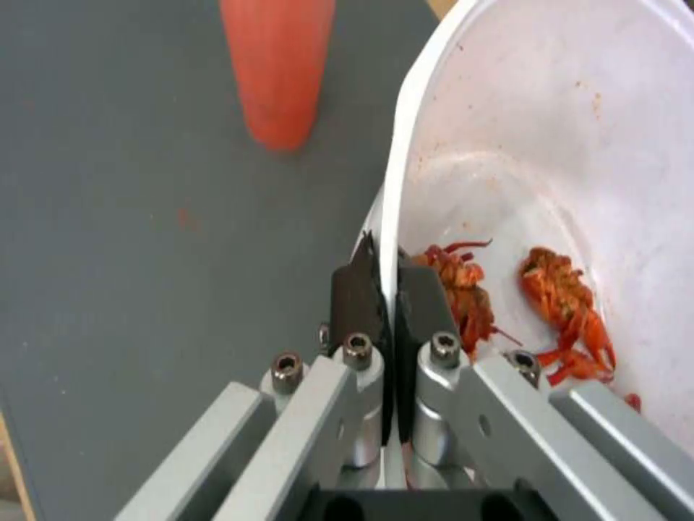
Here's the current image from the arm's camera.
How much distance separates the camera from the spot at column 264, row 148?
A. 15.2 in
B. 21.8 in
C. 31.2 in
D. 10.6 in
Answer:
D. 10.6 in
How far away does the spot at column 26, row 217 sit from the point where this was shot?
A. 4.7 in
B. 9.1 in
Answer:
B. 9.1 in
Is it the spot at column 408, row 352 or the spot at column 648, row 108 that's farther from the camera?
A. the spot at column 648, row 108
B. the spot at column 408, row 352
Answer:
A. the spot at column 648, row 108
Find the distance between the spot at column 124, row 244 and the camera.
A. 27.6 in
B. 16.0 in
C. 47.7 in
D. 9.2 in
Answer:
D. 9.2 in
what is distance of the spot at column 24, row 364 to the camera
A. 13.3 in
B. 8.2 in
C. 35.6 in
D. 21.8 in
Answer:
B. 8.2 in
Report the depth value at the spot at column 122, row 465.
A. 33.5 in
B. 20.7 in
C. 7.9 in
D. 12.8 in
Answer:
C. 7.9 in
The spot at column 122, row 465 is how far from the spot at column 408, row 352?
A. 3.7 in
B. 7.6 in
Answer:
B. 7.6 in
